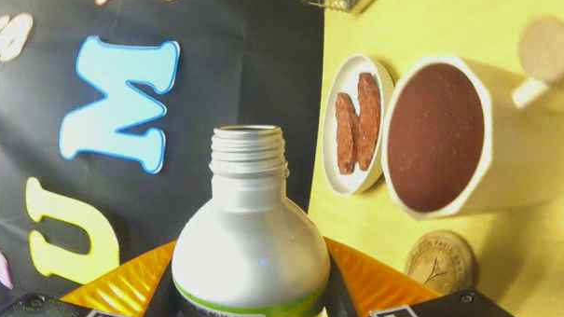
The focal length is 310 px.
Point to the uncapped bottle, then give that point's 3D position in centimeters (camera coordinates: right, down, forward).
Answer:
(249, 257), at (-1.0, 3.9, 9.9)

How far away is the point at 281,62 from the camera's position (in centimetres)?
63.3

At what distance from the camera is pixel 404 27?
0.292m

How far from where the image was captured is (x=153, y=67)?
1.995ft

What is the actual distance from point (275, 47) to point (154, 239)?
0.556 metres

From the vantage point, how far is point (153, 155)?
1.995 feet

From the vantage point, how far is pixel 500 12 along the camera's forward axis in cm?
15.3

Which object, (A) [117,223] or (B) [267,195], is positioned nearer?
(B) [267,195]

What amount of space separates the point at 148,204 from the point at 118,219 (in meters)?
0.088

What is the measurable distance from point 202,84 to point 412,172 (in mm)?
577

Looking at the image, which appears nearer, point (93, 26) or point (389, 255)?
point (389, 255)

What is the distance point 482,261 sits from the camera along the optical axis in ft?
0.498

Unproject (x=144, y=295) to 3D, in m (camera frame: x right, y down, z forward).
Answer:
(-0.047, 0.058, 0.092)

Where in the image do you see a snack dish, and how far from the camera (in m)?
(355,123), 0.351 m

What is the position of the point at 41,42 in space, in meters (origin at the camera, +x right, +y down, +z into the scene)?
(-0.654, -0.342, 0.583)

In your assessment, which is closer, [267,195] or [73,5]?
[267,195]

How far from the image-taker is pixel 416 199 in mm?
110

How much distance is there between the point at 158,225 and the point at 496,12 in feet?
2.235

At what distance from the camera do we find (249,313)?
0.316ft
